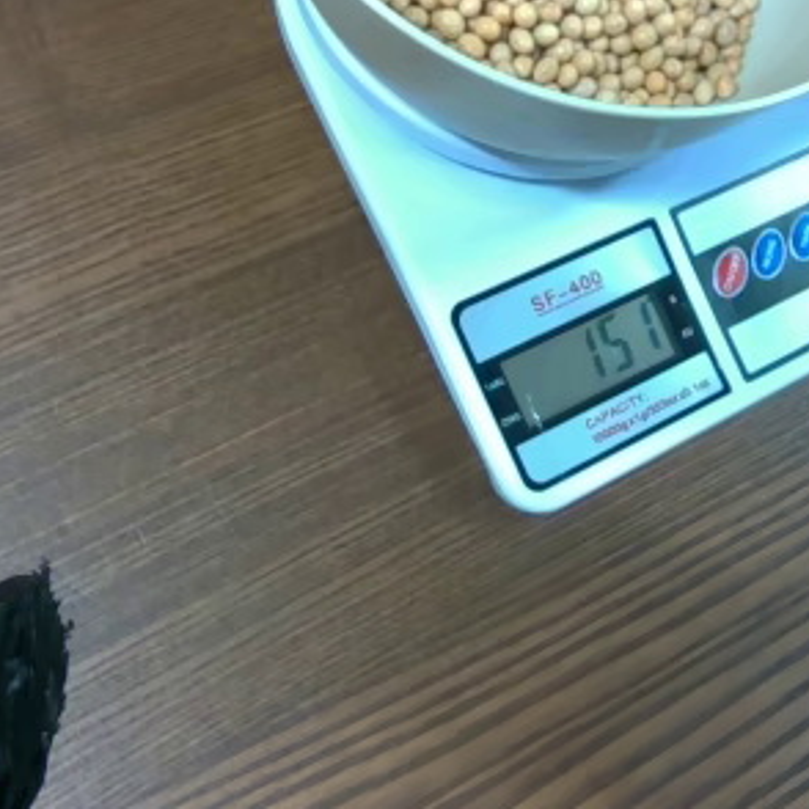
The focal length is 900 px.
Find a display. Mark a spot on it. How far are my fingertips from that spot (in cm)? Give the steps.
Where the fingertips would meet: pixel (490, 632), depth ≈ 9.5 cm
Display: pixel (612, 345), depth ≈ 25.1 cm
Forward = object depth − fingertip depth = 25.1 − 9.5 = 15.6 cm
Right of the fingertips ≈ 3.3 cm
Down from the fingertips ≈ -2.6 cm
Distance = √(forward² + right² + down²) = √(15.6² + 3.3² + (-2.6)²) = 16.2 cm
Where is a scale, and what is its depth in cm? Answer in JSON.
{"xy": [637, 295], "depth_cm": 25.5}
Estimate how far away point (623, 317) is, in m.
0.25
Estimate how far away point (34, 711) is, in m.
0.09
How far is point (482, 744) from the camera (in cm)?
23.7
